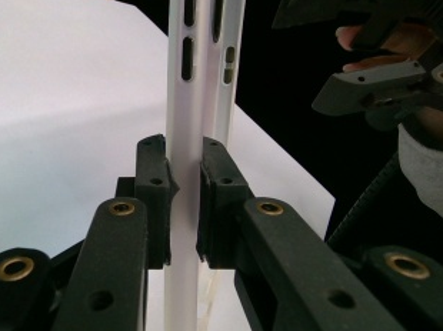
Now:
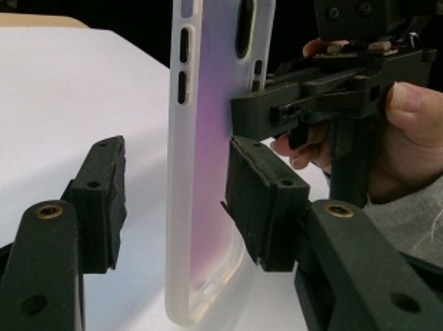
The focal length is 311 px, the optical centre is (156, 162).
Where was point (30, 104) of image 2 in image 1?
[58, 73]
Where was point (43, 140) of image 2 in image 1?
[69, 112]
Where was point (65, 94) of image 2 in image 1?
[90, 67]
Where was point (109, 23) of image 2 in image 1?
out of view
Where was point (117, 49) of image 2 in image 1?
[141, 26]
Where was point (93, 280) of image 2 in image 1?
hidden
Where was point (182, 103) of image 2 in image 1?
moved
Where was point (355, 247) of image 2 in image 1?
on the gripper
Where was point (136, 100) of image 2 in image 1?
[155, 84]
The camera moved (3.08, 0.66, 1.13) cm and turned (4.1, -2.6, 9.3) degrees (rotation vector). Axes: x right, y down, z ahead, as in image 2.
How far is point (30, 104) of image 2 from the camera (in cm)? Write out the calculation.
Same point in image 1: (58, 73)
Lens distortion: small
Corrected for the turn = (58, 73) rotated by (-4.1, 2.6, -9.3) degrees = (64, 113)
Shift in x = 64 − 30 = 34 px
Pixels from centre = 64 − 156 = -92 px
Depth = (focal length × move right − pixels from centre × move ahead) / shift = (311 × 3.08 − (-92) × 1.13) / 34 = (957.88 − (-103.96)) / 34 = 1061.84 / 34 = 31.2 cm
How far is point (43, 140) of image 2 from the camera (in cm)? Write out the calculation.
Same point in image 1: (69, 112)
Lens distortion: small
Corrected for the turn = (69, 112) rotated by (-4.1, 2.6, -9.3) degrees = (80, 148)
Shift in x = 80 − 43 = 37 px
Pixels from centre = 80 − 156 = -76 px
Depth = (focal length × move right − pixels from centre × move ahead) / shift = (311 × 3.08 − (-76) × 1.13) / 37 = (957.88 − (-85.88)) / 37 = 1043.76 / 37 = 28.2 cm
